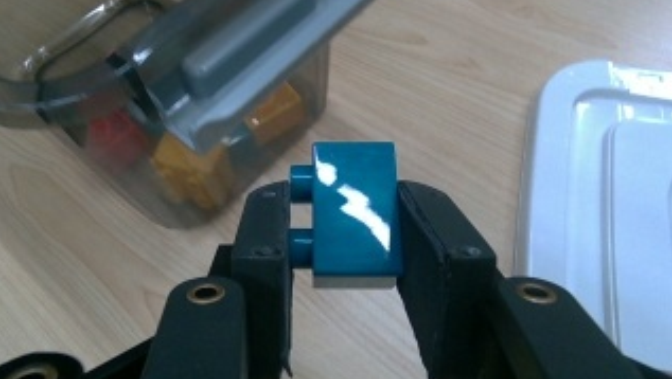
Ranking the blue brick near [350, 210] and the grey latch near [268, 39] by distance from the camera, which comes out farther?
The grey latch.
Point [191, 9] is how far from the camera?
Roughly 5.3 in.
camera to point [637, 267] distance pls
Roughly 8.3 in.
